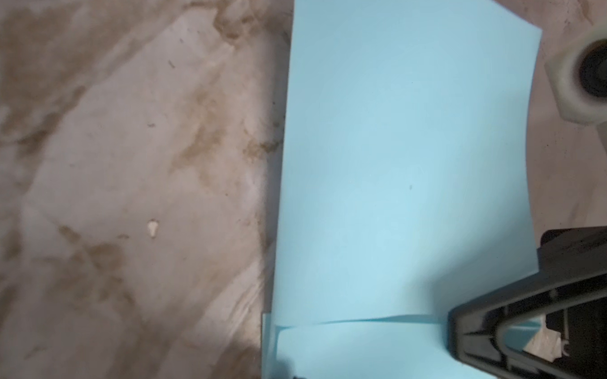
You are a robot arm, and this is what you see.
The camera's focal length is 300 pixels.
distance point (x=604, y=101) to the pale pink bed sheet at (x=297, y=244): not found
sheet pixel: (x=396, y=154)
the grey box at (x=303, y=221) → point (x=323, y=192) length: grey box not found
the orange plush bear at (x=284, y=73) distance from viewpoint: not in frame
